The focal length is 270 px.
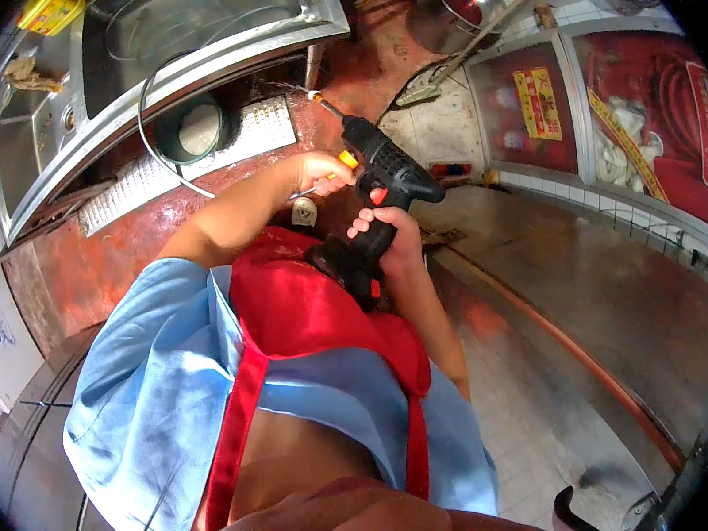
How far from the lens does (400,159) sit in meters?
0.356

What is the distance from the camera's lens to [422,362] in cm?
25.6

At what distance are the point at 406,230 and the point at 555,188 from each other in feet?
3.901

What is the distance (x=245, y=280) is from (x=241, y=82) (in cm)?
110.4

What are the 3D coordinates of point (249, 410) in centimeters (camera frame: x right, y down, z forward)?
(-6.4, 8.9, 14.0)

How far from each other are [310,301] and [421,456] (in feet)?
0.520

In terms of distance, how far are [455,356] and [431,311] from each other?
8.3 cm

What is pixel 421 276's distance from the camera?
14.19 inches

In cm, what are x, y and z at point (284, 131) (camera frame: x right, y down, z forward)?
(-29.8, -58.7, 105.9)

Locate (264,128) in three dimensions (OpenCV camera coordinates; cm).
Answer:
(-38.2, -60.0, 103.1)

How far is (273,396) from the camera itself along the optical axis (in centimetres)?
15.8

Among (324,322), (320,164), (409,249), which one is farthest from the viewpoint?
(320,164)

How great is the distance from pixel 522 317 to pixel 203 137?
1.244 meters

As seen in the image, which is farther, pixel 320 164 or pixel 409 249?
pixel 320 164

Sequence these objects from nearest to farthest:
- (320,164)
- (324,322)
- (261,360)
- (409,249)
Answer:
1. (261,360)
2. (324,322)
3. (409,249)
4. (320,164)

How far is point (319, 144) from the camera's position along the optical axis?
1113mm

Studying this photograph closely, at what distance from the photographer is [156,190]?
102.8 centimetres

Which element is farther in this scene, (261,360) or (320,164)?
(320,164)

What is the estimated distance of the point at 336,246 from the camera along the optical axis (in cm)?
37.9

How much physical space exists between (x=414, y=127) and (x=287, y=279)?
1.343 m

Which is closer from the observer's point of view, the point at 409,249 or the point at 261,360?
the point at 261,360

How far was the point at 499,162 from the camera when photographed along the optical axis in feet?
4.167

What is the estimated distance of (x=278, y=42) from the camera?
1.085ft
